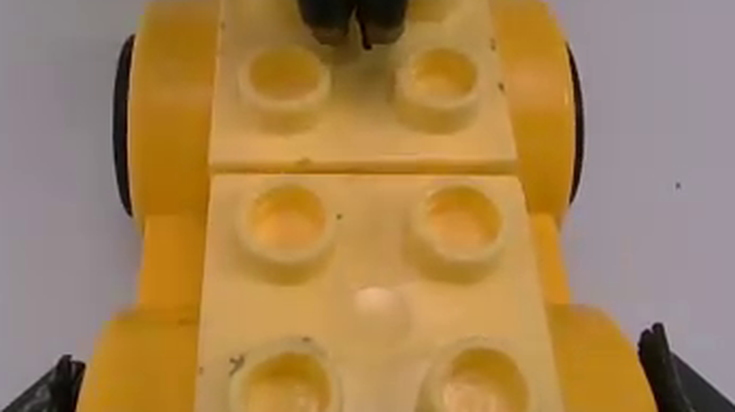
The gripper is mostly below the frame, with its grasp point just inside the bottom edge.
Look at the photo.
Give the two-axis move, ignoring depth, that centers the gripper on the car near [377, 294].
a: right 4 mm, down 23 mm
b: right 4 mm, up 23 mm
Answer: b
